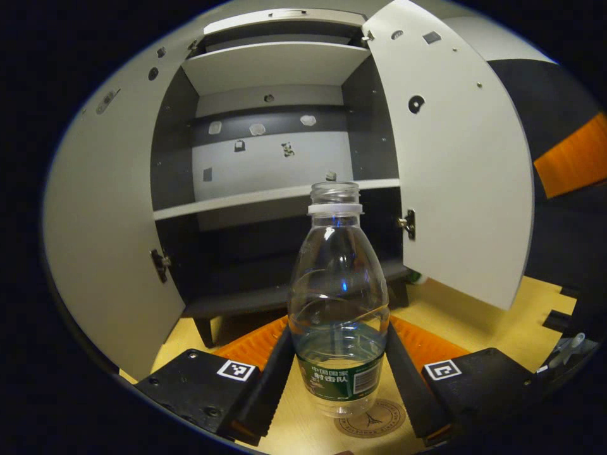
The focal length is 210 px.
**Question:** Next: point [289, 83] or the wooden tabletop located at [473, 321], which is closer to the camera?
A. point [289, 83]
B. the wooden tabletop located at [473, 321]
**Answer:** B.

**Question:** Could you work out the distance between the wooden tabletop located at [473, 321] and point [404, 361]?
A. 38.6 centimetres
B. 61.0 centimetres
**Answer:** A.

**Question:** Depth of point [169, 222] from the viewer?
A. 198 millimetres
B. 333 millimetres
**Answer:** B.

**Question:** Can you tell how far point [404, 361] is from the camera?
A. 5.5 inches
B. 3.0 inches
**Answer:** B.

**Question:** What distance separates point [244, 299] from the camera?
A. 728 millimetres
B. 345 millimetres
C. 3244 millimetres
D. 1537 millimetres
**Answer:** B.

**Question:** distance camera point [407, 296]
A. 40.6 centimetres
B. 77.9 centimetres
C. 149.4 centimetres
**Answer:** A.

